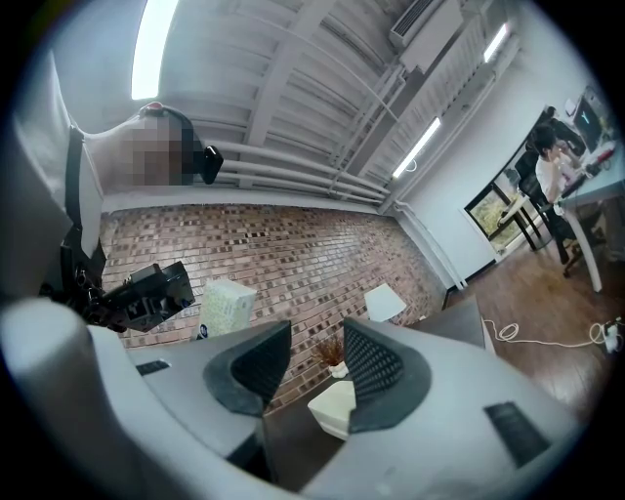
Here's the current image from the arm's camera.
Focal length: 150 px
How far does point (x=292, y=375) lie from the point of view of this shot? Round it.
0.7 meters
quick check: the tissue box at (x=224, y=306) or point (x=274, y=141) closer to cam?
the tissue box at (x=224, y=306)
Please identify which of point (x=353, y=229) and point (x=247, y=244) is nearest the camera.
point (x=247, y=244)
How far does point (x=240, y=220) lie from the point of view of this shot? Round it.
1.3 meters
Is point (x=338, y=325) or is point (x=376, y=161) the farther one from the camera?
point (x=376, y=161)
